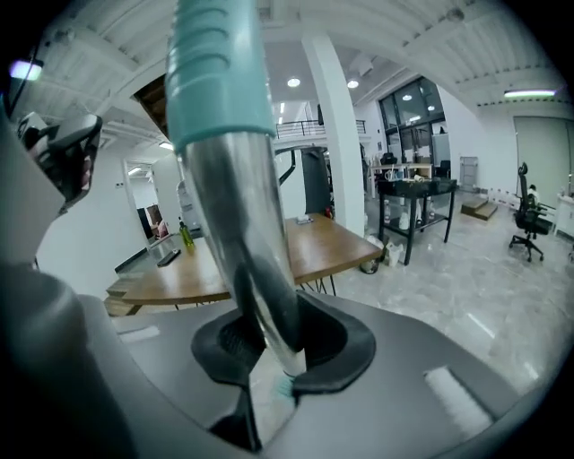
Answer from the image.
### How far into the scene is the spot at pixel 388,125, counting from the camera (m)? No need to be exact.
4.72

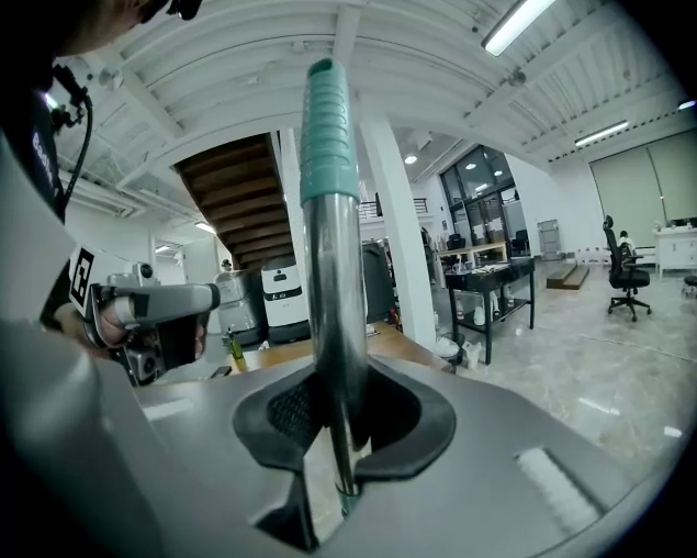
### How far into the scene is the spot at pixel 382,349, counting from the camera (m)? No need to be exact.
0.70

